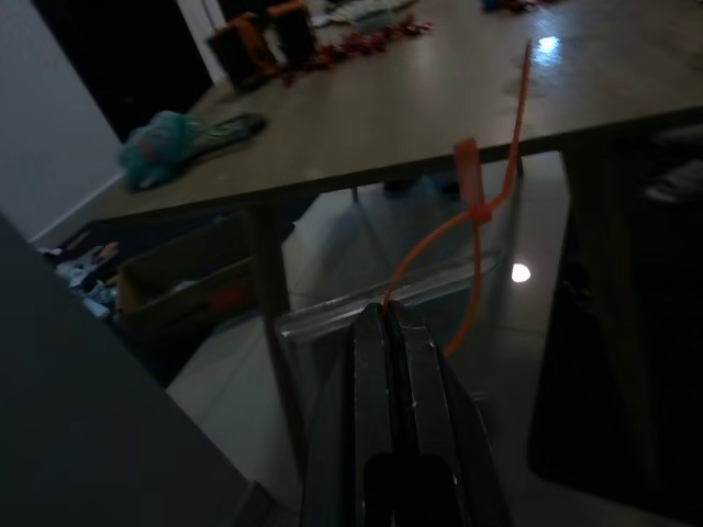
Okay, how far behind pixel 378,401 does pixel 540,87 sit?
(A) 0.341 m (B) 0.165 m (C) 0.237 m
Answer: A
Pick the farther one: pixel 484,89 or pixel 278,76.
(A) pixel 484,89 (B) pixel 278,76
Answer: B
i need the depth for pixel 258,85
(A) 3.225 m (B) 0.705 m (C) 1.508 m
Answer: B
